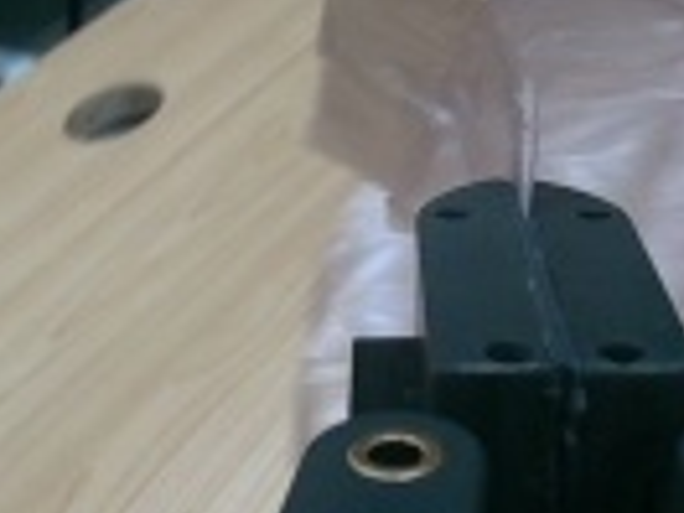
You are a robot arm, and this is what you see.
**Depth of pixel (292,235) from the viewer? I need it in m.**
0.441 m

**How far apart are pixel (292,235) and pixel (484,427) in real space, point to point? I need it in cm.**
36.0 cm

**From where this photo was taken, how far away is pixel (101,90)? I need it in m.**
0.570 m

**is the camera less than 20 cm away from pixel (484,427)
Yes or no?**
yes

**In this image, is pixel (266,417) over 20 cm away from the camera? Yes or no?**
yes

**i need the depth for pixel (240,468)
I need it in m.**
0.356 m

